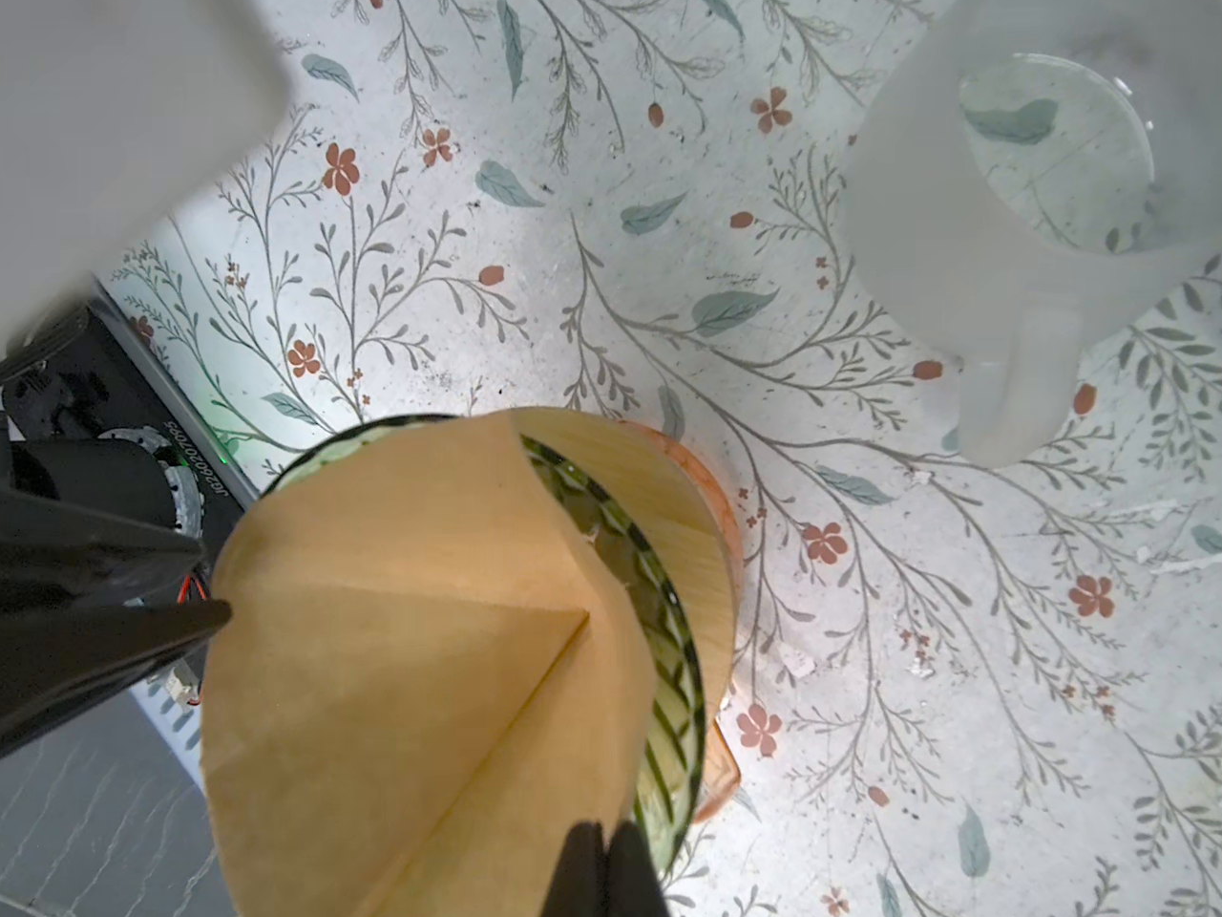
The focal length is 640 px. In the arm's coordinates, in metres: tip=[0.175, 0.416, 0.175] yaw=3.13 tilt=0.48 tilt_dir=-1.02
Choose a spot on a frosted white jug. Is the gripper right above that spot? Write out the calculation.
Frosted white jug: pixel (1133, 86)
Spot straight below the gripper: (625, 808)
Gap right in the picture ≈ 0.130 m
Gap up in the picture ≈ 0.163 m
Picture right, in the arm's axes = (cos(yaw), sin(yaw)) = (cos(3.13), sin(3.13)) = (-1.000, 0.012)
Picture up, in the arm's axes = (-sin(yaw), cos(yaw)) = (-0.012, -1.000)
Move = gap right × picture right + gap up × picture up = 0.130 × (-1.000, 0.012) + 0.163 × (-0.012, -1.000) = (-0.132, -0.161) m
Target = tip + move = (0.175, 0.416) + (-0.132, -0.161) = (0.043, 0.255) m
Distance to move = √((-0.132)² + (-0.161)²) = 0.208 m
Lined up (within 0.02 m)? 0.208 ≥ 0.02, so no
